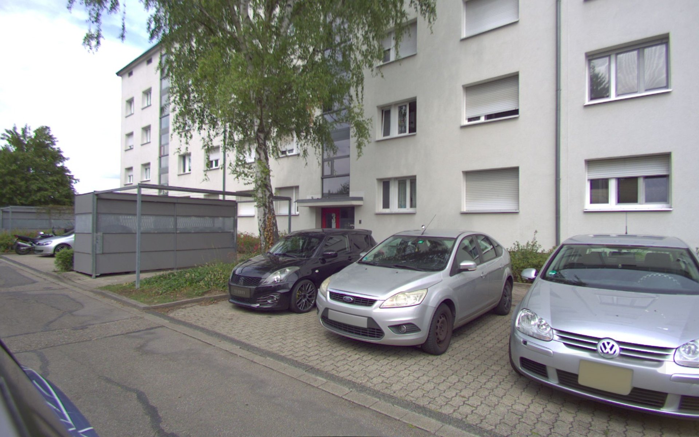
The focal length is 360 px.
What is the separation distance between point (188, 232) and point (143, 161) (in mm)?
19640

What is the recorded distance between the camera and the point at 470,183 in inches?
467

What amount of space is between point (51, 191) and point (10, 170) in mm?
2399

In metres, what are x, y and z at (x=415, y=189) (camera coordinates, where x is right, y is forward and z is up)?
(2.62, 13.43, 1.01)

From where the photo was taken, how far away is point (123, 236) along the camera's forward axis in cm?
1045

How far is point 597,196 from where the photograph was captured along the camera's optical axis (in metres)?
9.75

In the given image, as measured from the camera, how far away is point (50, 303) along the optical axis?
7.02m

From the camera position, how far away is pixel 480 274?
5.16 m

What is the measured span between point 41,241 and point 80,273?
8887 millimetres

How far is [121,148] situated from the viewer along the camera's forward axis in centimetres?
3105

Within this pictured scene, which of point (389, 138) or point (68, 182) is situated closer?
point (389, 138)

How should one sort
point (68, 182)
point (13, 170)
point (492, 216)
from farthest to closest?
point (68, 182), point (13, 170), point (492, 216)

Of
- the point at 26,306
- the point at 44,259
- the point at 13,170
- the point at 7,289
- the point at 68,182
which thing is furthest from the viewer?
the point at 68,182

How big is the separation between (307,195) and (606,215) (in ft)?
35.9

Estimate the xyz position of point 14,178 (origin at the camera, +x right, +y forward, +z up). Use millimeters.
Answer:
(-21385, 23546, 2441)

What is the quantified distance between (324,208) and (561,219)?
9.21 meters

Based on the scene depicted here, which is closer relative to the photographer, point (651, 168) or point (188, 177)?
point (651, 168)

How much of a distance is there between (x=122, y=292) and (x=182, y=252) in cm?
388

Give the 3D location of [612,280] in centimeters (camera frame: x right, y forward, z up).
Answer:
(352, 475, -81)

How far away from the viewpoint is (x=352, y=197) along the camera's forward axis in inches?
576

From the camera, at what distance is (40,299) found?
7348mm

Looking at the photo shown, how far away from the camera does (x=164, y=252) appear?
11276 mm

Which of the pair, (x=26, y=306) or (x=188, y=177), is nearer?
(x=26, y=306)
